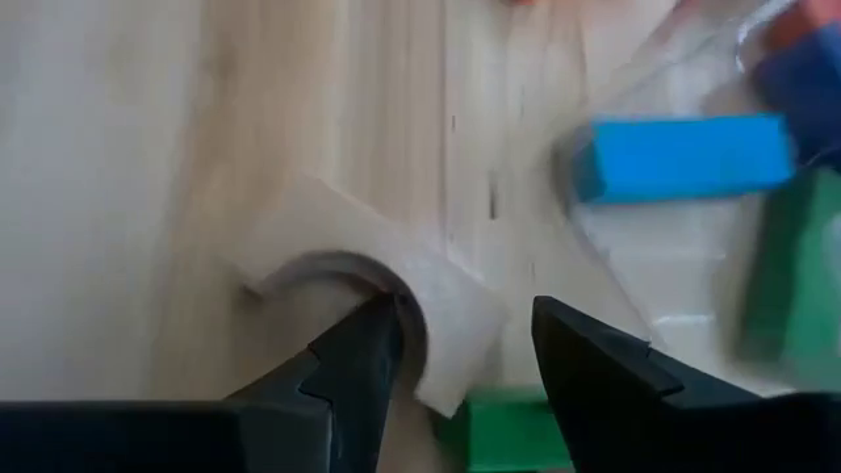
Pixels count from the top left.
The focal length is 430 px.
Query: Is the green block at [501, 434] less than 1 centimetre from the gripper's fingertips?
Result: No
